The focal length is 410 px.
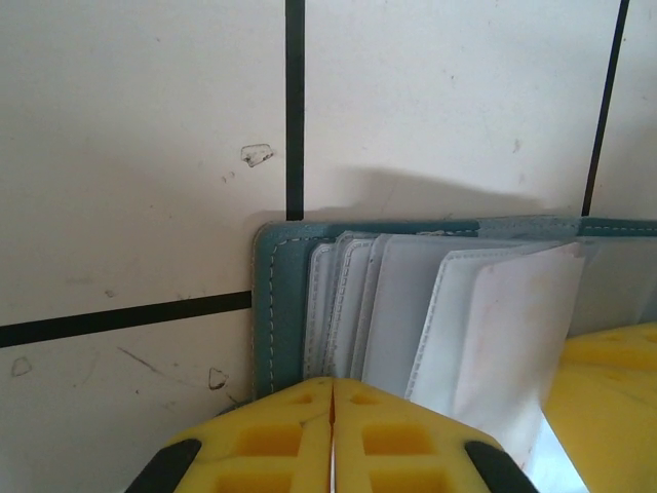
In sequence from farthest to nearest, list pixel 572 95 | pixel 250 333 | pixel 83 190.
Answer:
1. pixel 572 95
2. pixel 250 333
3. pixel 83 190

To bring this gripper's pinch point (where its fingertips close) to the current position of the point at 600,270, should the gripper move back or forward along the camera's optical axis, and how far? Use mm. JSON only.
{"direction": "forward", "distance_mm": 38}

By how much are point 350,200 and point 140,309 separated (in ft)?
0.160

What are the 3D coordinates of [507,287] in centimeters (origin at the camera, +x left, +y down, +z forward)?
(-4.4, 0.9, 9.7)

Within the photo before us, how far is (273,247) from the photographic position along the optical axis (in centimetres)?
8.3

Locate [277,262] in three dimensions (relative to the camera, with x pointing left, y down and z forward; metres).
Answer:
(0.010, 0.003, 0.084)

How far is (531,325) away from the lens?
0.346 ft

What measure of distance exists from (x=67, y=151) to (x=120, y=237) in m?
0.016

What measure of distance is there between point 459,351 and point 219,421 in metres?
0.057

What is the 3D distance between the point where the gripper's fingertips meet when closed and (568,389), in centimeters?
6.4

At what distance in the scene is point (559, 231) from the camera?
12.1 cm

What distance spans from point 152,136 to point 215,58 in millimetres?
18

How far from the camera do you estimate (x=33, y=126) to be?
0.063m

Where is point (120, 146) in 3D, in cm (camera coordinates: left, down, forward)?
(3.5, -1.8, 6.9)

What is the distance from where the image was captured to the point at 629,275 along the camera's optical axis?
5.58 inches

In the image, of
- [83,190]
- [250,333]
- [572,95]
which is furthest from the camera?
[572,95]

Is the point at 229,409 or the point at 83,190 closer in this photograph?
the point at 83,190

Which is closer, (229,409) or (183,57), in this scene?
(183,57)

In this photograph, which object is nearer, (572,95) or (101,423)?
(101,423)

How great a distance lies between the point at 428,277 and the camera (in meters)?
0.091

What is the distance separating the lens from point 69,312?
0.236 feet

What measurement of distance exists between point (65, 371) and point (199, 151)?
48 millimetres

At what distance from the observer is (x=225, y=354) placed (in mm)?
87

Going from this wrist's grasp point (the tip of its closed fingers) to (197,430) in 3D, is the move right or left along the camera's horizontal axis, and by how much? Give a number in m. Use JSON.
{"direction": "left", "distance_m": 0.023}

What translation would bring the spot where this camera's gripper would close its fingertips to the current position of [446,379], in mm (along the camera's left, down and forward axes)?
(-27, -3, 4)

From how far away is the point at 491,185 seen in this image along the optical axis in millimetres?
109
